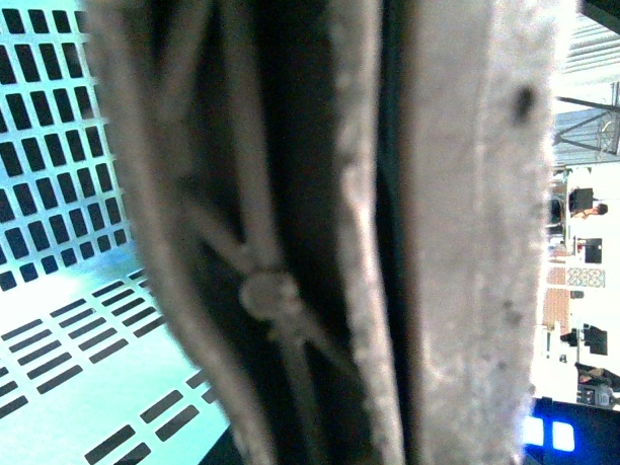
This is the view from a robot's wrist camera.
camera range to point [264, 434] ... 59 mm
point [286, 460] / point [290, 422] distance ... 7 mm
point [392, 357] z distance from camera ... 54 mm
